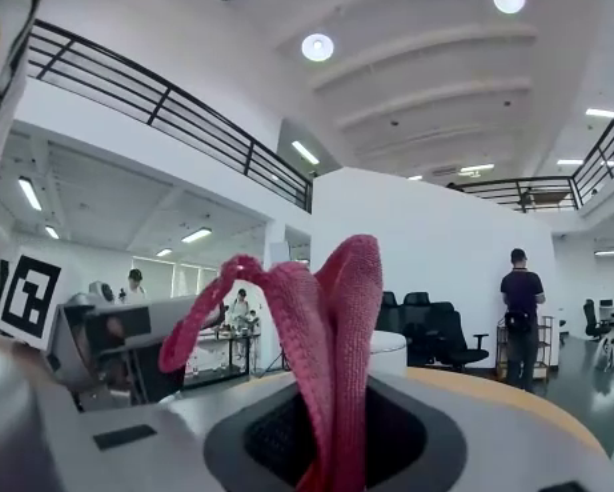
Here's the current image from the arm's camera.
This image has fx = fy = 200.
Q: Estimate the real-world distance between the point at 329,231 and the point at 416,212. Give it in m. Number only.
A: 1.65
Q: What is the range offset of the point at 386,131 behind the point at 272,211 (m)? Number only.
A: 2.30
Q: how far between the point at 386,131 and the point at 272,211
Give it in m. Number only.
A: 5.06
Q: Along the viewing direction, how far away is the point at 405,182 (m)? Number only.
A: 3.36
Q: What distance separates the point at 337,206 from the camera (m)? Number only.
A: 3.99
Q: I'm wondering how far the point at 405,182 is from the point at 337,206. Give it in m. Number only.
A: 1.38
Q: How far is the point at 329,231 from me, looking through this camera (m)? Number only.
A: 3.94
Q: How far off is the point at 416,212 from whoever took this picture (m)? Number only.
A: 3.09
